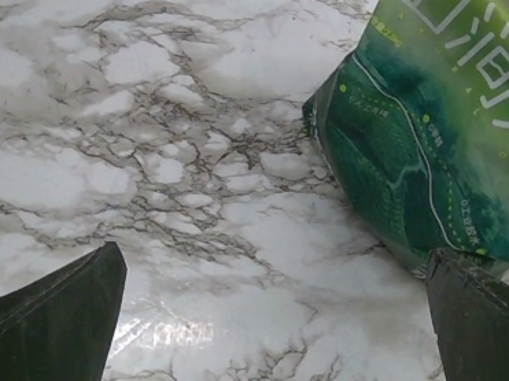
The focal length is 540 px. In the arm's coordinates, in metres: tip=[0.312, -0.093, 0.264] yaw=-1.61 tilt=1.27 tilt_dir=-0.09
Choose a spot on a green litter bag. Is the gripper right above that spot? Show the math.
Green litter bag: pixel (424, 124)
Where the gripper would land: (226, 352)
Gap right in the picture ≈ 0.105 m
Gap up in the picture ≈ 0.120 m
Picture right, in the arm's axes = (cos(yaw), sin(yaw)) = (cos(-1.61), sin(-1.61)) = (-0.039, -0.999)
Picture up, in the arm's axes = (-sin(yaw), cos(yaw)) = (0.999, -0.039)
Move = gap right × picture right + gap up × picture up = 0.105 × (-0.039, -0.999) + 0.120 × (0.999, -0.039) = (0.116, -0.110) m
New position = tip + move = (0.312, -0.093) + (0.116, -0.110) = (0.428, -0.203) m
Length of the move = √(0.116² + (-0.110)²) = 0.160 m
Lined up (within 0.02 m)? 0.160 ≥ 0.02, so no
